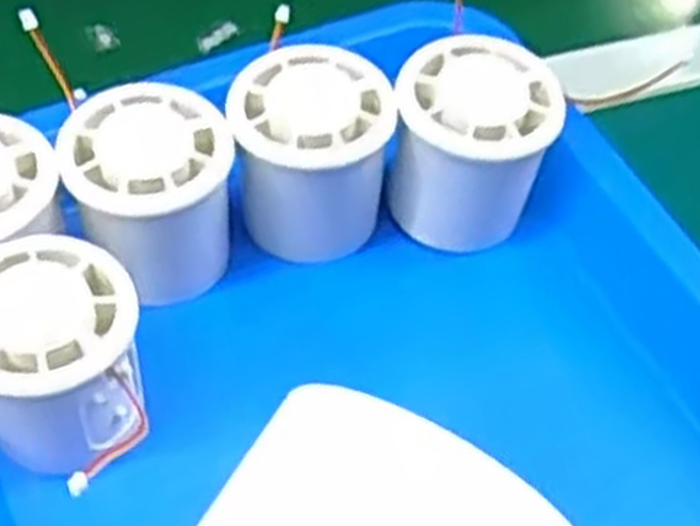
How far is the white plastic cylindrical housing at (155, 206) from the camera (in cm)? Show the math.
Edges: (146, 82), (146, 305)
Physical size ~ 7.7 cm
Size in the image = 305 - 82 = 223 px
Focal length ~ 1130 px
Distance = focal length * physical size / size in the image = 1130 * 7.7 / 223 = 39.0 cm
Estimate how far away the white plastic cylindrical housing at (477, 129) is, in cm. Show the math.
Edges: (468, 33), (468, 253)
Physical size ~ 7.9 cm
Size in the image = 253 - 33 = 220 px
Distance = focal length * physical size / size in the image = 1130 * 7.9 / 220 = 40.6 cm
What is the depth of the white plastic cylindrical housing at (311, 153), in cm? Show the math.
Edges: (311, 44), (311, 263)
Physical size ~ 7.8 cm
Size in the image = 263 - 44 = 219 px
Distance = focal length * physical size / size in the image = 1130 * 7.8 / 219 = 40.2 cm
